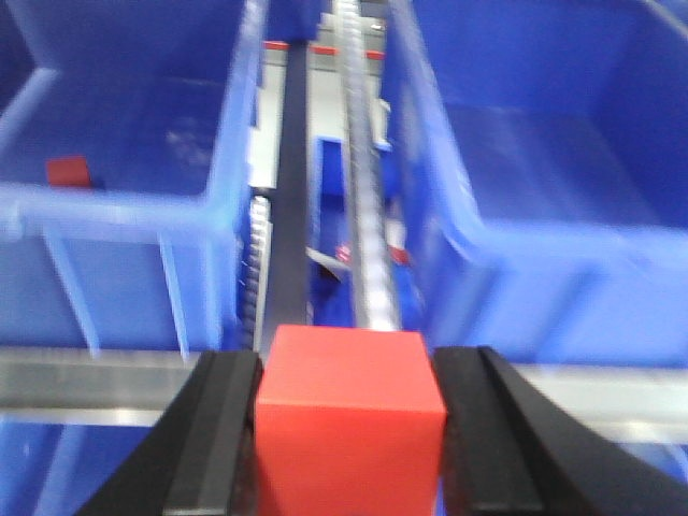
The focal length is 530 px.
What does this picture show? A dark gripper holds a red block in front of two open blue bins separated by metal rails, with another small red block in the left bin.
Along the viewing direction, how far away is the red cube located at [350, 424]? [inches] About 3.7 inches.
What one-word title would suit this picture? Grasp
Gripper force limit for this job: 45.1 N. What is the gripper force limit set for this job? The gripper force limit is 45.1 N.
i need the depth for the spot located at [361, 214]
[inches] About 24.2 inches.
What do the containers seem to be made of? Blue plastic
